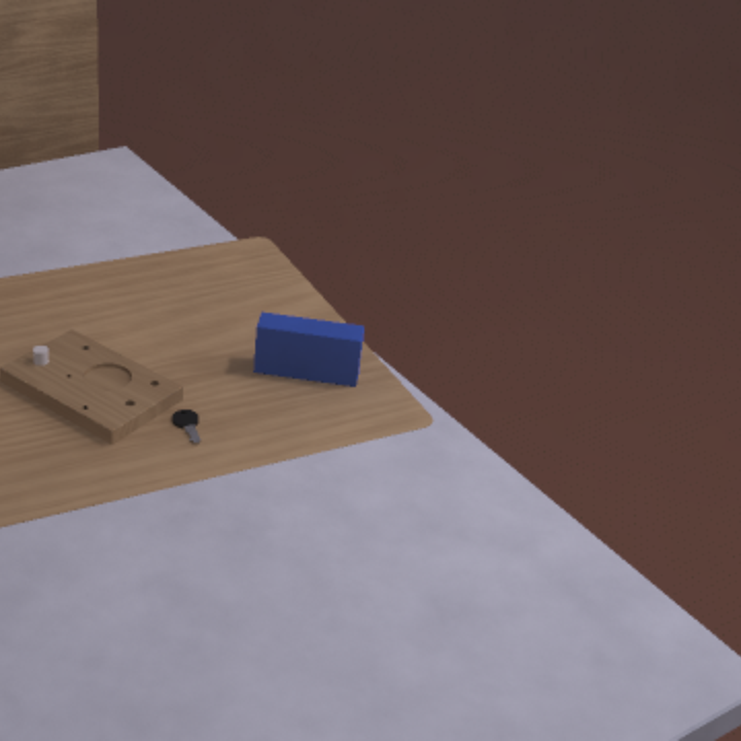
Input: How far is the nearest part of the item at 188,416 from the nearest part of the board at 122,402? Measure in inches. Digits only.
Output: 0.4
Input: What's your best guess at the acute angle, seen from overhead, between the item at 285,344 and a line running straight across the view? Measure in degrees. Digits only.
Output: 5
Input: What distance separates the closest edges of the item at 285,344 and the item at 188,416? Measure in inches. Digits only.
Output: 3.1
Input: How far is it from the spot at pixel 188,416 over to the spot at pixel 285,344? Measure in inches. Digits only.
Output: 4.1
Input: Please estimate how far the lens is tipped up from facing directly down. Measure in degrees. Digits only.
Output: 57
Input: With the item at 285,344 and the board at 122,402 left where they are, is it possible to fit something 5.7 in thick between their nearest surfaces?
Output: No
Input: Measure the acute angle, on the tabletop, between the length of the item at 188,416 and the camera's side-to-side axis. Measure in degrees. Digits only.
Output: 60
